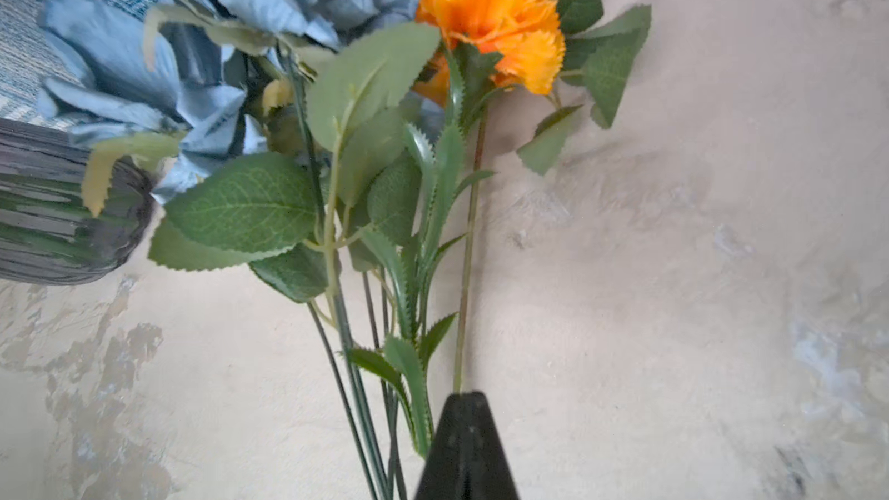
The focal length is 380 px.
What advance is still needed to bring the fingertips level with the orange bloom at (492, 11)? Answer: 10.4 centimetres
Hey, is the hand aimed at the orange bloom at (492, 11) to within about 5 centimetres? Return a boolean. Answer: false
